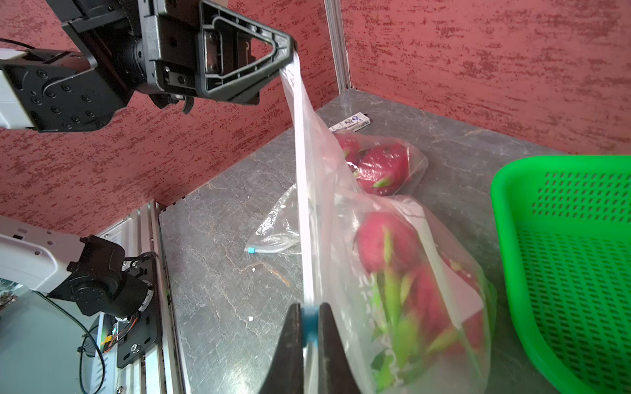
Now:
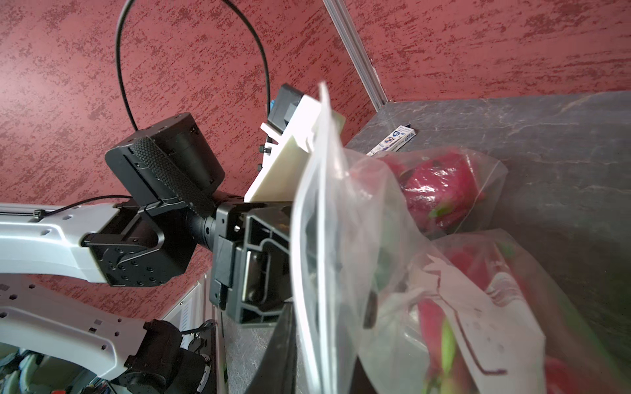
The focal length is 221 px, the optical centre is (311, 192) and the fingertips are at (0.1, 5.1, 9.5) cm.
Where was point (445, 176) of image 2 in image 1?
[391, 159]
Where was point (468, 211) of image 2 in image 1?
[399, 187]
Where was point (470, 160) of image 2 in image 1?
[409, 152]
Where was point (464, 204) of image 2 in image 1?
[398, 182]
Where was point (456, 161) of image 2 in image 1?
[401, 150]
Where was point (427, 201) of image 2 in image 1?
[375, 174]
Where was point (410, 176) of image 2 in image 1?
[367, 153]
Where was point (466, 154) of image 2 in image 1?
[408, 147]
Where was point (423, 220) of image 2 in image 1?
[369, 187]
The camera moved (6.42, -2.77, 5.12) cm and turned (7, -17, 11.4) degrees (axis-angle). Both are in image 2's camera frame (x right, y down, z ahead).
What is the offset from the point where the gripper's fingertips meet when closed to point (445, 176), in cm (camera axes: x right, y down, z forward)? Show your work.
Match in image 1: (391, 159)
Lens distortion: small
With the camera's turn undone = (391, 159) rotated by (-7, 17, -11.4) degrees = (467, 159)
Shift in x = 467 − 445 = 22 px
Pixels from centre = 467 − 311 = 156 px
Depth = (focal length × move right − pixels from centre × move ahead) / shift = (221 × 6.42 − 156 × 5.12) / 22 = (1418.82 − 798.72) / 22 = 620.1 / 22 = 28.2 cm
Right of the camera = (x − centre x) × depth / focal length = (445 − 311) × 28.2 / 221 = 17.1 cm
Down from the camera = (y − centre y) × depth / focal length = (176 − 192) × 28.2 / 221 = -2.0 cm
From the fingertips = (right, down, depth) − fingertips = (17.1, -2.0, 28.2) − (0.1, 5.1, 9.5) = (17.0, -7.1, 18.7) cm
Between the fingers? no
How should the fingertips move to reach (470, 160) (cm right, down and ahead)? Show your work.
Match in image 1: (409, 152)
Lens distortion: small, but non-square pixels can throw off triangulation
Estimated depth ≈ 25.9 cm
Right of the camera ≈ 18.7 cm
Down from the camera ≈ -3.5 cm
From the fingertips = (right, down, depth) − fingertips = (18.7, -3.5, 25.9) − (0.1, 5.1, 9.5) = (18.6, -8.6, 16.4) cm
Between the fingers? no
